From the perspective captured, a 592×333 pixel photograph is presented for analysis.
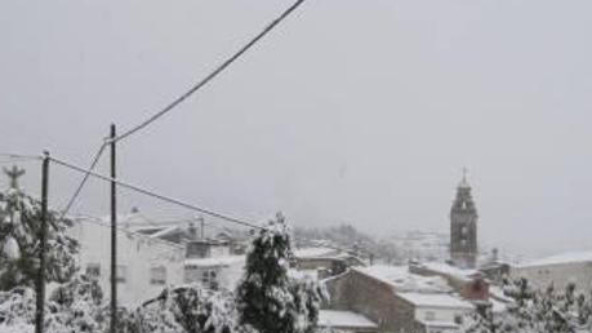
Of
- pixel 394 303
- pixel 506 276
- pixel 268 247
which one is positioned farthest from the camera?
pixel 394 303

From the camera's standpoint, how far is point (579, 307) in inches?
691

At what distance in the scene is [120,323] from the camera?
29092mm

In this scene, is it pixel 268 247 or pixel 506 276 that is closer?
pixel 506 276

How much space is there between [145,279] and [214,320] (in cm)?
4229

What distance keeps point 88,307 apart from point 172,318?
2333 mm

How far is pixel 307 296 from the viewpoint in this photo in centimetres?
3014

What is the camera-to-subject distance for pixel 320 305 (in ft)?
102

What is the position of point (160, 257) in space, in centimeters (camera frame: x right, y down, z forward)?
(-926, 622, 7154)

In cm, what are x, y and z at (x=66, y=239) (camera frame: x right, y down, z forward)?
(-834, 265, 3801)

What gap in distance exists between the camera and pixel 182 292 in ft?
98.9

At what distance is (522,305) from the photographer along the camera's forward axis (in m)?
19.4

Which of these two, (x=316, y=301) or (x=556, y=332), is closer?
(x=556, y=332)

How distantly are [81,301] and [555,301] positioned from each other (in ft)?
49.9

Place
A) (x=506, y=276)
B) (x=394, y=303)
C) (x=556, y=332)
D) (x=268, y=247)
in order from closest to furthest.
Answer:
(x=556, y=332) → (x=506, y=276) → (x=268, y=247) → (x=394, y=303)

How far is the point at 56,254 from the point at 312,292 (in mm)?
10605

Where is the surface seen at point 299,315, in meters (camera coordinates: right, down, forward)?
(0.11, 4.25, 29.79)

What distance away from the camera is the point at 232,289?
1204 inches

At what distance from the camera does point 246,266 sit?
30.2m

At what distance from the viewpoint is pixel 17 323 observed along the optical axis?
2725cm

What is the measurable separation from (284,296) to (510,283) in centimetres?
1066

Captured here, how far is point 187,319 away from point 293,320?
118 inches

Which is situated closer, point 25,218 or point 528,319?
point 528,319
